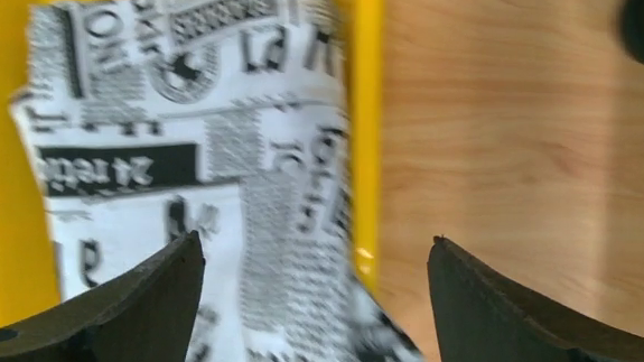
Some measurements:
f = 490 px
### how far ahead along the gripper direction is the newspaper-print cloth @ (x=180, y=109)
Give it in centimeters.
Something like 13cm.

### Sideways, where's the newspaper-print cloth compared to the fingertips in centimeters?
Probably 8cm to the left.

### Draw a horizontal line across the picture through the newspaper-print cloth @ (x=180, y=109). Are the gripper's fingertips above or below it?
In the picture, the gripper's fingertips are below the newspaper-print cloth @ (x=180, y=109).

